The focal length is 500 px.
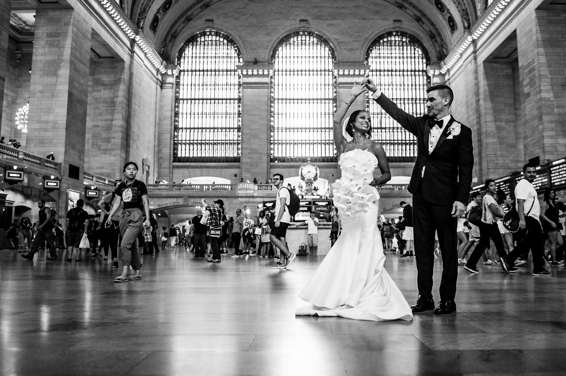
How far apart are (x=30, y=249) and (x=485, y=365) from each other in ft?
37.7

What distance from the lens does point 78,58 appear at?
848 inches

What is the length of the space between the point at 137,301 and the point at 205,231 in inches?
353

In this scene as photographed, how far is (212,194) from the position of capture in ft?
97.1

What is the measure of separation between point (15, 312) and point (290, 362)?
7.78ft

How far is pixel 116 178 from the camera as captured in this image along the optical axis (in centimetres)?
2635

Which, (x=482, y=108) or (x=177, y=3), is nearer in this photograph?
(x=482, y=108)

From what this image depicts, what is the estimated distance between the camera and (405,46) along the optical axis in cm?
3489

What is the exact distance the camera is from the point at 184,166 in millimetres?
34568

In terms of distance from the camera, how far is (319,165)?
34.5m

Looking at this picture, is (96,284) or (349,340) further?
(96,284)

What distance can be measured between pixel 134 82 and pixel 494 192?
2413 centimetres

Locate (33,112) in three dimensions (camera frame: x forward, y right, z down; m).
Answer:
(20.72, -10.13, -3.07)

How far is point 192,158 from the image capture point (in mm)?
34824

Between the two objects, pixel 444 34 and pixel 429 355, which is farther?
pixel 444 34

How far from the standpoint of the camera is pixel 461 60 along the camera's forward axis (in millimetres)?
28469

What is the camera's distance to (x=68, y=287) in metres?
5.36

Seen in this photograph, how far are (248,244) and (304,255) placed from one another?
2.69 metres

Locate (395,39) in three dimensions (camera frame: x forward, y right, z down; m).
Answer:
(34.82, 7.95, -10.47)

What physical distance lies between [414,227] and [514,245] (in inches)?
371

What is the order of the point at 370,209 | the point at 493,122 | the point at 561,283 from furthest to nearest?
the point at 493,122 > the point at 561,283 > the point at 370,209

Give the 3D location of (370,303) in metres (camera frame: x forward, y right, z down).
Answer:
(3.36, 0.59, 0.78)

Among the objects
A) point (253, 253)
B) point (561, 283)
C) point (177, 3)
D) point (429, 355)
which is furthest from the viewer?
point (177, 3)
